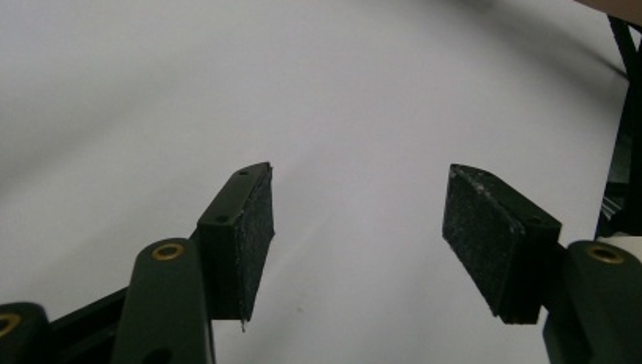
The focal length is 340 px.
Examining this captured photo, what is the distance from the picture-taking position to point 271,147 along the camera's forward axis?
19.1 cm

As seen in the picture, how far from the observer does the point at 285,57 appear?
22.6 cm

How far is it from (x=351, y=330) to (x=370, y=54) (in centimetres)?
18.8

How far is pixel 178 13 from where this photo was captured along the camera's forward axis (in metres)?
0.221

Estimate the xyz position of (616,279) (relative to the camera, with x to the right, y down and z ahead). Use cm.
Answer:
(5.3, 1.8, 6.1)

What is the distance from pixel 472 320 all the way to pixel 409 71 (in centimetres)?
17.3

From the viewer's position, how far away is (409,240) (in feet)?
0.608

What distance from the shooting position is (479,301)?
0.587 feet

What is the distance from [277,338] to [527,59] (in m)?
0.310

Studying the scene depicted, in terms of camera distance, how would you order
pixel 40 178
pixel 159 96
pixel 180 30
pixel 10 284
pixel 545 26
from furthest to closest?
1. pixel 545 26
2. pixel 180 30
3. pixel 159 96
4. pixel 40 178
5. pixel 10 284

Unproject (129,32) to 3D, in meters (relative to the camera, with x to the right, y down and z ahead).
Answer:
(-0.115, -0.090, 0.204)

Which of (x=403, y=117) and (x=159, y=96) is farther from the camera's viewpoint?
(x=403, y=117)

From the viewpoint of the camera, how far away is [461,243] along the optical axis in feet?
0.316

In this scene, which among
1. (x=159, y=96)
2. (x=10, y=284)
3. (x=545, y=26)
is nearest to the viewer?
(x=10, y=284)

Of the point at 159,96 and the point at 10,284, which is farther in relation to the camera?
the point at 159,96

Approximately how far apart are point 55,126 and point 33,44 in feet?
0.186

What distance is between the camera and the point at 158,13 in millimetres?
217

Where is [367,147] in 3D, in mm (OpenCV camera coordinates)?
(28, -21, 208)

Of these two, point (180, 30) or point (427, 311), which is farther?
point (180, 30)

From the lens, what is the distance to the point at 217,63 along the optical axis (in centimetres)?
20.9

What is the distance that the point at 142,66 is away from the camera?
195mm

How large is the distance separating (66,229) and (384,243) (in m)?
0.148

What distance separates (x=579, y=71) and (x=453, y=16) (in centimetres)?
13.0
